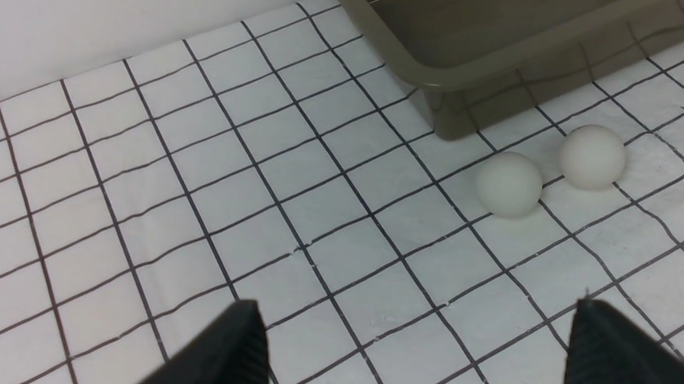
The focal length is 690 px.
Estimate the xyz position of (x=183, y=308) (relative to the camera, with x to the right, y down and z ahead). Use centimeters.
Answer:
(-9.1, 6.7, 40.9)

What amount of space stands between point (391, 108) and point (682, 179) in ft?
0.653

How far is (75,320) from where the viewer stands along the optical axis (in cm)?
41.4

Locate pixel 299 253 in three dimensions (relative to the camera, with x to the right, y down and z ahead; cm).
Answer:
(-2.6, 3.8, 42.3)

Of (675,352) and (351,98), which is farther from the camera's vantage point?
(351,98)

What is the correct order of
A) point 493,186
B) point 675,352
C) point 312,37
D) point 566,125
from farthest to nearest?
point 312,37 → point 566,125 → point 493,186 → point 675,352

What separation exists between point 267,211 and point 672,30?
0.983ft

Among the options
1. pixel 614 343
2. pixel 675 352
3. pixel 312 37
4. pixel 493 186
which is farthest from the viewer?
pixel 312 37

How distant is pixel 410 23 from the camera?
535 millimetres

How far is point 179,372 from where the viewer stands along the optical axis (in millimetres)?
93

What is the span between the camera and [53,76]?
537 mm

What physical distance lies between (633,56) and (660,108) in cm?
4.1

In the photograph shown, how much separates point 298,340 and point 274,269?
0.049 metres

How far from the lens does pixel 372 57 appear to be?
1.723 feet

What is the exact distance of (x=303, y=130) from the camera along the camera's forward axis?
48.6 cm

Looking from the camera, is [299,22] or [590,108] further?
[299,22]

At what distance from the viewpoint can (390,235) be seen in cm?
42.3

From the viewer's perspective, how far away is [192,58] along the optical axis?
545 mm

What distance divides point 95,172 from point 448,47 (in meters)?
0.264

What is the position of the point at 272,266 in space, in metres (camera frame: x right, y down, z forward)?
(-0.041, 0.045, 0.420)

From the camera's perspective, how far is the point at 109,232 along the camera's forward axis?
45.0 cm

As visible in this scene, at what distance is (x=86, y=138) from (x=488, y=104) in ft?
0.922

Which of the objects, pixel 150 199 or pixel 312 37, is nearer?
pixel 150 199
